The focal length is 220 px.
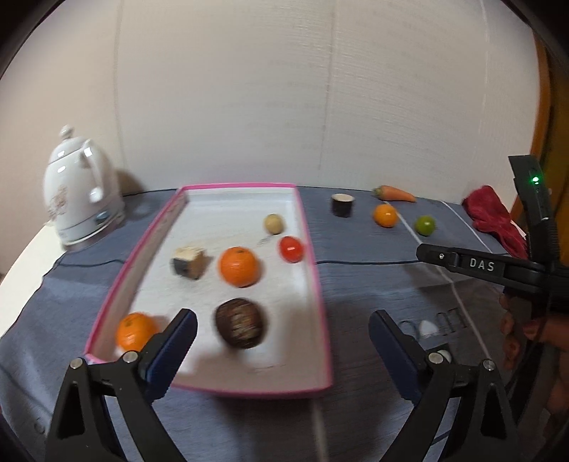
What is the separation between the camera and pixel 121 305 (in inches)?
6.51

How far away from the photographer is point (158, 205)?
0.34 meters

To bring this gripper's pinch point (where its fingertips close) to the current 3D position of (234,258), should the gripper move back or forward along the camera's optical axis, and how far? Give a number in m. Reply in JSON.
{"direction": "forward", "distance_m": 0.062}

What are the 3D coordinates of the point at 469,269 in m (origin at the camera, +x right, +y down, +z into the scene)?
(0.131, 0.015, 0.111)

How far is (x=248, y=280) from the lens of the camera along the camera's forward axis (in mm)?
196

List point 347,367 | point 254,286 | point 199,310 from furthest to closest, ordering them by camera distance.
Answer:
point 254,286
point 199,310
point 347,367

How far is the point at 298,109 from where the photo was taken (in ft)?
1.02

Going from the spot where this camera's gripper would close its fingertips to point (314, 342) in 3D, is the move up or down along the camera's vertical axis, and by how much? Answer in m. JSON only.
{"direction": "down", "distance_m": 0.042}

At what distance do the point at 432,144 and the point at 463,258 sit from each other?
0.37m

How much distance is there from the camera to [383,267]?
24.2 cm

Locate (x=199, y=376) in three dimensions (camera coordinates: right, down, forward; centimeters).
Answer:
(-6.3, 9.8, 13.7)

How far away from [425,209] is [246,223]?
35.9 centimetres

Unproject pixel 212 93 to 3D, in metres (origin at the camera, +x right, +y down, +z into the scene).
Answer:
(-0.115, -0.254, 0.281)

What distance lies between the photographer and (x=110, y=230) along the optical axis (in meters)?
0.27

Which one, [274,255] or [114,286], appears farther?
[274,255]

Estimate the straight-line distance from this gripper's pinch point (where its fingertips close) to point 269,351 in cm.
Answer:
5.6

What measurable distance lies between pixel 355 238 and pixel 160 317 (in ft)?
0.81

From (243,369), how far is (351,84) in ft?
1.38

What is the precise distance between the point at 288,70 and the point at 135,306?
0.39 metres

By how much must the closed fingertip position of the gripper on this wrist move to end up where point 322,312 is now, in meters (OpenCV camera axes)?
(0.030, 0.014, 0.026)

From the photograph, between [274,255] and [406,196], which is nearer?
[274,255]

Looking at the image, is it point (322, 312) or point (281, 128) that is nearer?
point (322, 312)

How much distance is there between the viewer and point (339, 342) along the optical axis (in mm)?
167

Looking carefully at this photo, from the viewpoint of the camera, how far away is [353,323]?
0.18 meters

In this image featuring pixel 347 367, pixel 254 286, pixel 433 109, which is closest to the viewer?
pixel 347 367

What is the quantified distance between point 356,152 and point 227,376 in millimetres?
396

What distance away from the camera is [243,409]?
12.1cm
